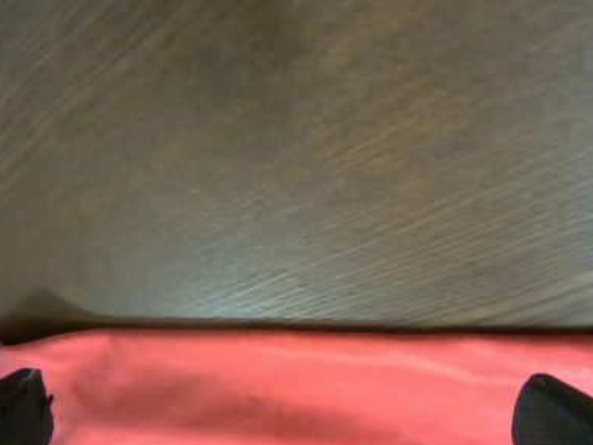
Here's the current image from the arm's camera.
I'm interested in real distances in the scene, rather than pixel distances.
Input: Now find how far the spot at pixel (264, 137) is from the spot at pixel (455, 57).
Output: About 0.075m apart.
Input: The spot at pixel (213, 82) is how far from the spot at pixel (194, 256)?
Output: Looks like 0.081m.
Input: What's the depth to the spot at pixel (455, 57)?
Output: Around 0.163m.
